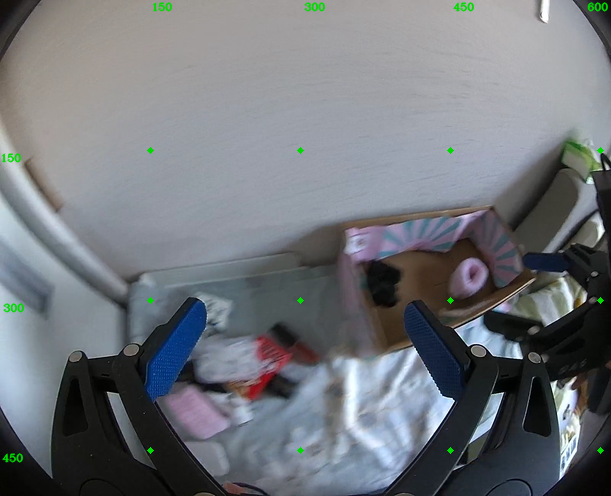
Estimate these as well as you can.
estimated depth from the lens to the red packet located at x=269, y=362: 28 cm
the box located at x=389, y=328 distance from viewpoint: 32 cm
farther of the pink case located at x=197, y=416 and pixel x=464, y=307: pixel x=464, y=307
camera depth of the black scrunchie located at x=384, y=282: 33 cm
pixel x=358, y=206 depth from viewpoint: 30 cm
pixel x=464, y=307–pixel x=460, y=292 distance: 3 cm
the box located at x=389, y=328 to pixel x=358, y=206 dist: 18 cm
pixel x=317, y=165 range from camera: 24 cm
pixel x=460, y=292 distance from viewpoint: 32 cm
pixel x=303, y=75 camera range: 16 cm
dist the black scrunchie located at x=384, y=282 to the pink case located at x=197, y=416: 34 cm
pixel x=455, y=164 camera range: 25 cm
